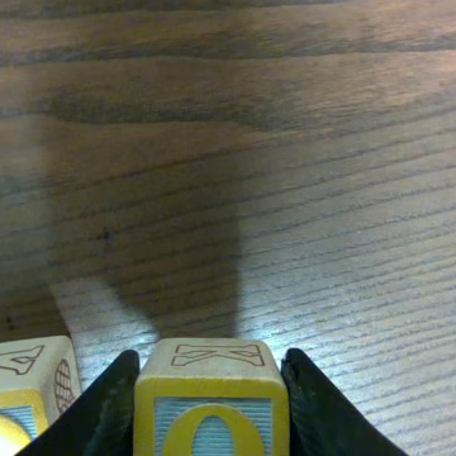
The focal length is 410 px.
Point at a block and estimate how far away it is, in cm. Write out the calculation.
Location: (210, 397)
Endpoints: (134, 397), (286, 397)
Span in pixels = 286 − 134 = 152 px
Physical span ≈ 2.8 cm
Depth = focal length × physical span / span in pixels = 410 × 2.8 / 152 = 7.6 cm
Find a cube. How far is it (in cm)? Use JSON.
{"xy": [8, 388], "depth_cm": 9.2}
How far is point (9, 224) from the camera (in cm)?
11.6
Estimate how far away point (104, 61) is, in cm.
11.2
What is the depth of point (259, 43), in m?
0.12
